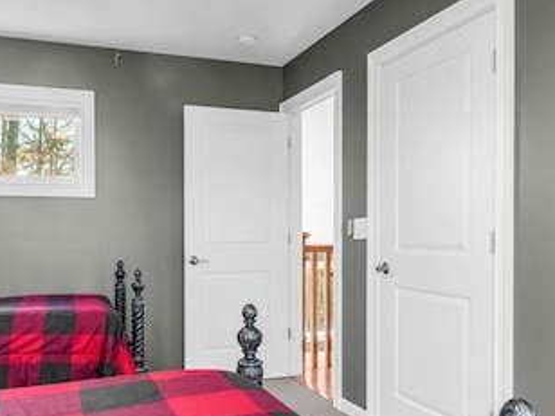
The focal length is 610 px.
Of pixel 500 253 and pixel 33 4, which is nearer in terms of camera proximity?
pixel 500 253

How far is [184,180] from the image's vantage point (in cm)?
446

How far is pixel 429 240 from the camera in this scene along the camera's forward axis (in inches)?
118

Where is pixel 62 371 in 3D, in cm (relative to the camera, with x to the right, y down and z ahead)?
(-111, 84, 303)

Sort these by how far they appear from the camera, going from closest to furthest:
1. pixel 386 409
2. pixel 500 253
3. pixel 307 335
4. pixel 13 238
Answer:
pixel 500 253
pixel 386 409
pixel 13 238
pixel 307 335

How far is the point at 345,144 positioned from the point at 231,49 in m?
1.22

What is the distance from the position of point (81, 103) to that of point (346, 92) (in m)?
1.87

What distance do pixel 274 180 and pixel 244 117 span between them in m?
0.52

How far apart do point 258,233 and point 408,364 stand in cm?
175

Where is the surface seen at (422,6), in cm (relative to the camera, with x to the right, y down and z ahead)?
(72, -99, 311)

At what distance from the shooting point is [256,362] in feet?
6.59

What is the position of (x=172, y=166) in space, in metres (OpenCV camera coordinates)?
(-0.79, -0.30, 4.54)

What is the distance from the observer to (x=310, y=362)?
5133mm

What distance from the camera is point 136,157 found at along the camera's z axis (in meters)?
4.45

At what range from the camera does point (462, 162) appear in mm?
2786

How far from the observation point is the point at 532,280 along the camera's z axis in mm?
2358

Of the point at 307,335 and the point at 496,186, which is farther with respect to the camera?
the point at 307,335

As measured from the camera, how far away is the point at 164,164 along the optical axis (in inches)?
178

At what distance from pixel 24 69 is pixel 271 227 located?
2.04m

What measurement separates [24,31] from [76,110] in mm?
599

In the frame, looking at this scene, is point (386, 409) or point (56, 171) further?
point (56, 171)

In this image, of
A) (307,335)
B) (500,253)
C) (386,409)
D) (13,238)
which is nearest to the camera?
(500,253)

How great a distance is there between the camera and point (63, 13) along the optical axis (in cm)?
372
